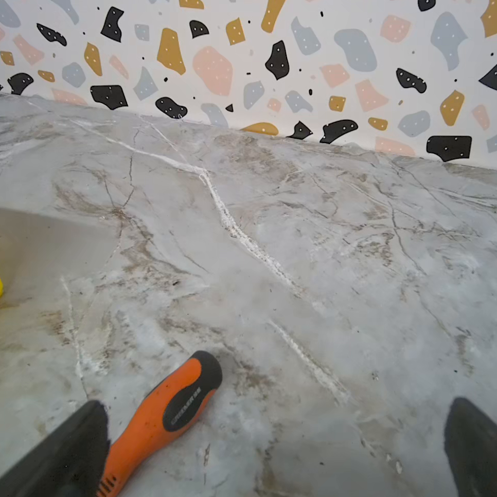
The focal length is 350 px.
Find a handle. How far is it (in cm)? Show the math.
Location: (170, 409)
Opposite edges: (133, 416), (163, 446)
Span in pixels = √((163 - 133)² + (446 - 416)²) = 42 px
Real span ≈ 2.0 cm
Depth = focal length × real span / span in pixels = 350 × 2.0 / 42 = 16.7 cm
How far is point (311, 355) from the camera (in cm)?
22.2
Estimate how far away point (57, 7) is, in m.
0.47
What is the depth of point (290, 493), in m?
0.17
